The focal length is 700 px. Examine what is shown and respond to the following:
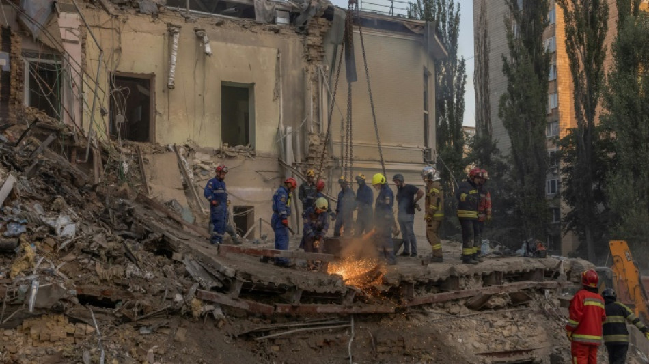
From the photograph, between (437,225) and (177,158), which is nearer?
(437,225)

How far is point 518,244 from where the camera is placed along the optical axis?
94.0 feet

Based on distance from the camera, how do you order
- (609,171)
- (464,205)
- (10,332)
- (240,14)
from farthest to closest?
(609,171), (240,14), (464,205), (10,332)

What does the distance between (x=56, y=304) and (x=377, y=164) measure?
12.9 meters

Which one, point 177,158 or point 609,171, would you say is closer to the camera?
point 177,158

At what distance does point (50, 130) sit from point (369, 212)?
6991 mm

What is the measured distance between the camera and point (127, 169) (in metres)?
16.2

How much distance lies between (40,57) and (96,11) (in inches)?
74.1

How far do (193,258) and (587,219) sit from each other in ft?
67.5

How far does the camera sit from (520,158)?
28156 mm

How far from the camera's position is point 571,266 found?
47.2 ft

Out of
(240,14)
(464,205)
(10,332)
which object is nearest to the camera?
(10,332)

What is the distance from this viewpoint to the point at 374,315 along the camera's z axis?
11008 millimetres

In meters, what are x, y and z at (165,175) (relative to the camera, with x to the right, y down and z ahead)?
(-3.94, -0.15, 17.27)

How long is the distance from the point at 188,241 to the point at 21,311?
376cm

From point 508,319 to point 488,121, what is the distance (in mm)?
21467

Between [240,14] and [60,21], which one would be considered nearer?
[60,21]

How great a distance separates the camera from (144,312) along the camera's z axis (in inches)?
361

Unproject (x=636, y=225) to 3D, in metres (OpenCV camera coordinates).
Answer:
(10.51, 1.45, 23.45)

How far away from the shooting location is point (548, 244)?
32281 millimetres

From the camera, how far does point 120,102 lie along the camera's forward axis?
715 inches

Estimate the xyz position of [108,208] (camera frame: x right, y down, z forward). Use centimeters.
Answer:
(-352, 43, 1133)

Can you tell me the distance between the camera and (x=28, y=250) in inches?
357
